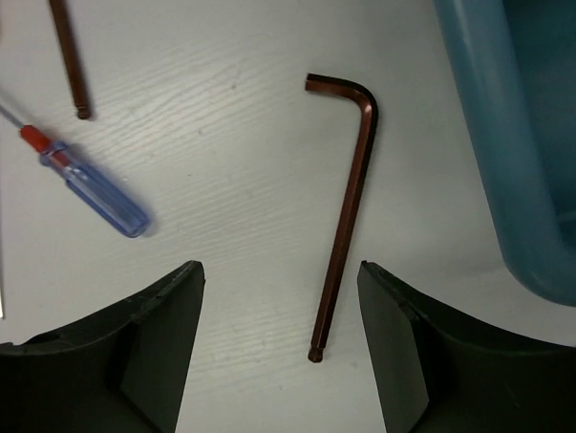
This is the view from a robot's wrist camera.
Which of the brown hex key @ column 345, row 210 or the teal tray @ column 493, row 134 is the shorter distance from the camera?
[1] the brown hex key
[2] the teal tray
2

Which is closer to the camera if you compare the surface at column 392, row 127 and the surface at column 258, row 421?
[1] the surface at column 258, row 421
[2] the surface at column 392, row 127
2

dist the teal tray @ column 493, row 134 to the brown hex key @ column 345, row 210?
[1] 7.5 centimetres
[2] 10.7 centimetres
2

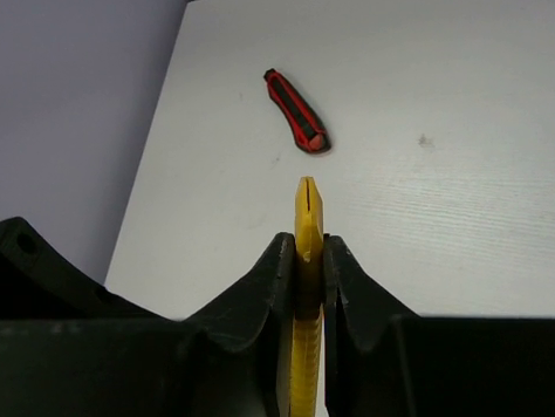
Which of the surface at column 369, row 154 or the surface at column 200, row 209 is the shorter distance from the camera?
[1] the surface at column 369, row 154
[2] the surface at column 200, row 209
1

Which is closer to the camera if you compare the surface at column 431, row 355 and the red utility knife @ column 295, row 111?
[1] the surface at column 431, row 355
[2] the red utility knife @ column 295, row 111
1

dist the red utility knife @ column 295, row 111 to the surface at column 221, row 195?
[1] 25.7 centimetres
[2] 15.4 centimetres
2

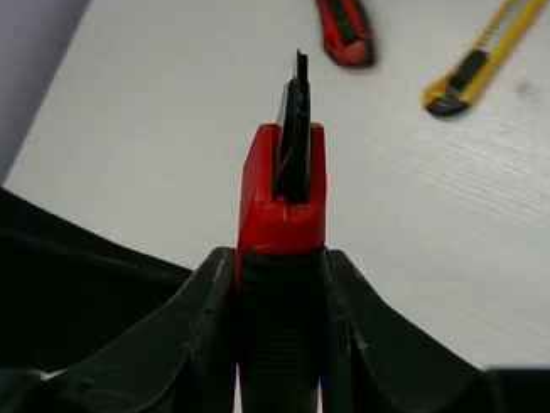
Which of the surface at column 404, row 300 or the red knife @ column 282, row 219 is the shorter distance from the camera?
[1] the red knife @ column 282, row 219
[2] the surface at column 404, row 300
1

Which is closer to the camera if you compare the surface at column 294, row 9 and the yellow knife @ column 495, row 37?
[1] the yellow knife @ column 495, row 37
[2] the surface at column 294, row 9
1

dist the red knife @ column 282, row 219 to the surface at column 294, row 9?
[1] 104.7 centimetres
[2] 157.0 centimetres
[3] 46.5 centimetres
[4] 69.8 centimetres
3

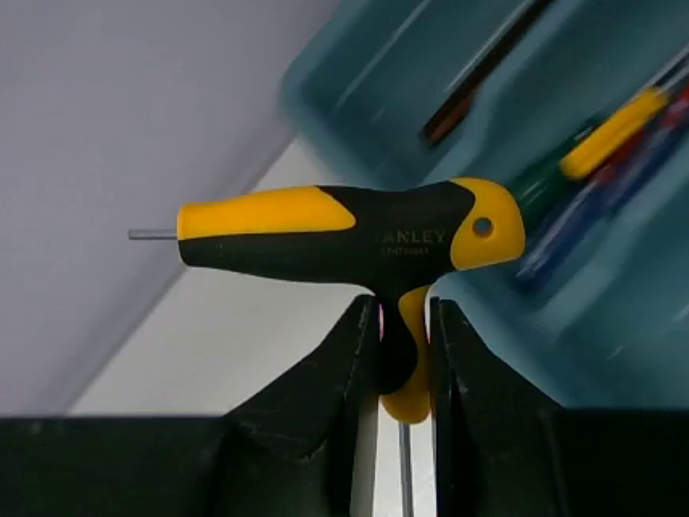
Which of the yellow-and-black T-handle hex key @ column 346, row 235 or the surface at column 161, row 266 is the shorter distance from the camera?
[1] the yellow-and-black T-handle hex key @ column 346, row 235
[2] the surface at column 161, row 266
1

Which is closer to the camera if you compare the surface at column 150, row 5 and the surface at column 274, row 411?
[1] the surface at column 150, row 5
[2] the surface at column 274, row 411
2

dist the surface at column 211, row 377 to the yellow-and-black T-handle hex key @ column 346, row 235?
[1] 15.4 centimetres
[2] 79.9 centimetres
[3] 46.2 centimetres
[4] 26.7 centimetres
3

